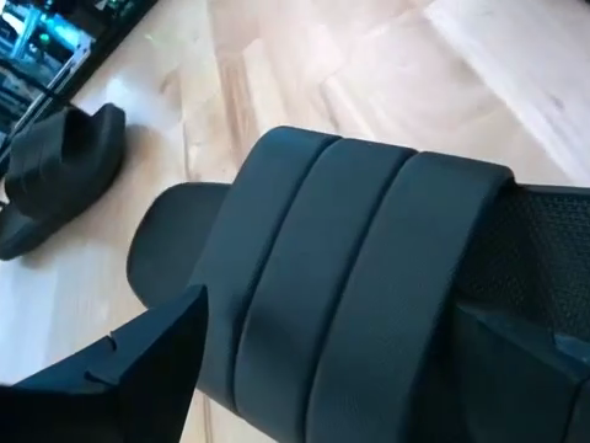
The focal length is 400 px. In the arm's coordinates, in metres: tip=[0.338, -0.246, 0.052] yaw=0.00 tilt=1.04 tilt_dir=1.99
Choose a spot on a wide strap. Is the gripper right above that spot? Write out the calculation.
Wide strap: pixel (355, 246)
Where the gripper would land: (310, 295)
Error right in the image ~ 0.016 m
Error up in the image ~ 0.009 m
Image right, in the arm's axes = (cos(yaw), sin(yaw)) = (cos(0.00), sin(0.00)) = (1.000, 0.000)
Image up, in the arm's axes = (-sin(yaw), cos(yaw)) = (0.000, 1.000)
Move = error right * image right + error up * image up = 0.016 * (1.000, 0.000) + 0.009 * (0.000, 1.000) = (0.016, 0.009) m
Goal = tip + move = (0.338, -0.246) + (0.016, 0.009) = (0.354, -0.237) m
Length of the move = sqrt(0.016**2 + 0.009**2) = 0.018 m
Lined up (within 0.02 m)? 0.018 < 0.02, so yes
